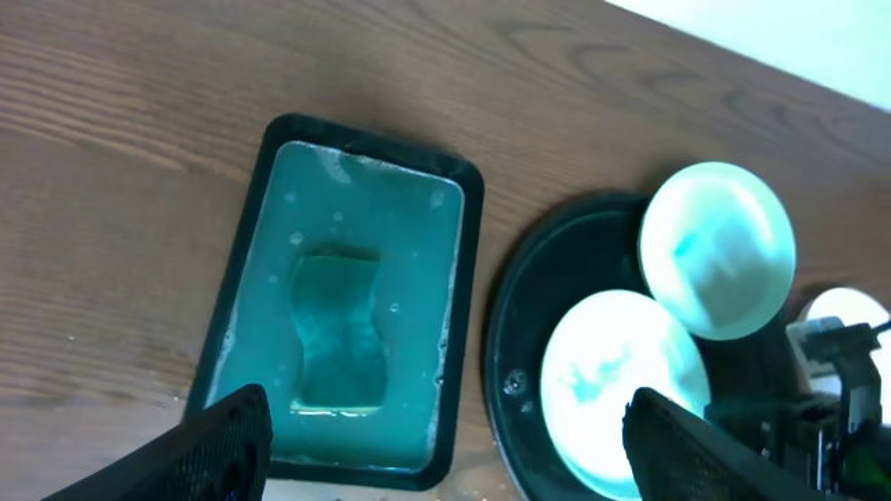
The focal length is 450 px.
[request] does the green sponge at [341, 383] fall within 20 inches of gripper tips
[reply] yes
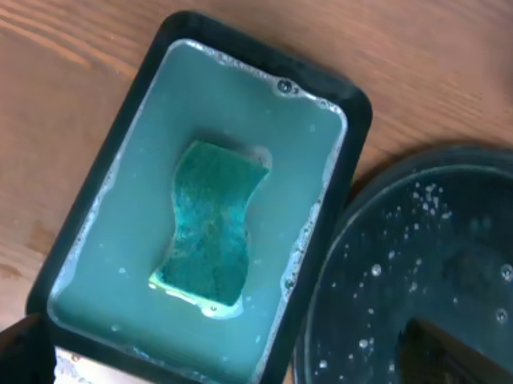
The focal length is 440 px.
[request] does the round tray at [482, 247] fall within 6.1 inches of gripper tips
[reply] no
